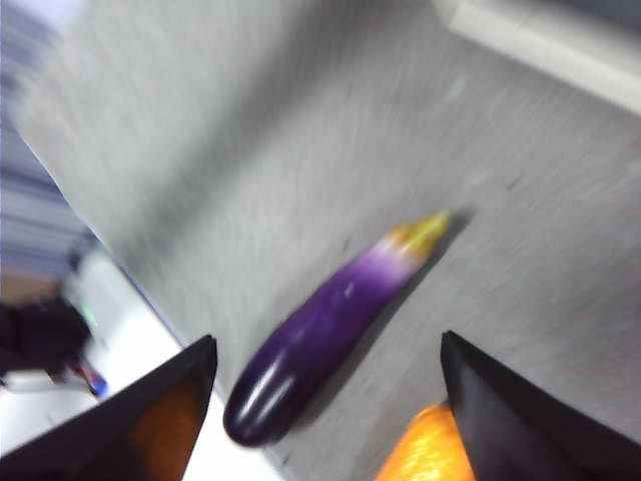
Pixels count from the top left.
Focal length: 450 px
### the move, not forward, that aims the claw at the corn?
Right: 50 millimetres, down: 115 millimetres

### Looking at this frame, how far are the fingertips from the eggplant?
172 millimetres

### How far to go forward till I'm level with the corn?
74 millimetres

